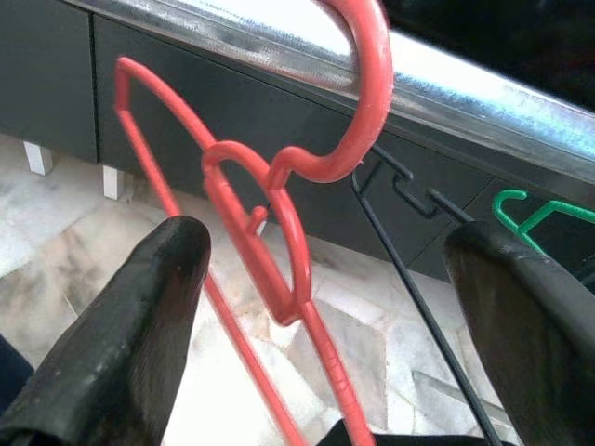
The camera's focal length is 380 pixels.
[request] Which of the two, point (103, 81) or point (427, 432), is further from the camera?
[reply] point (427, 432)
[request] depth of point (5, 430)
(in meters)
[reply] 0.050
[request] Determine whether point (93, 135) or point (93, 259) is closer to the camera.
[reply] point (93, 135)
[request] Tell which is farther away: point (338, 258) or point (115, 243).
[reply] point (338, 258)
[request] Could you work out the distance between point (103, 81) and point (93, 135)? (in meters)
[reply] 0.144
[request] Please estimate how far point (5, 430) lies from point (93, 259). (in meters)
[reply] 0.998
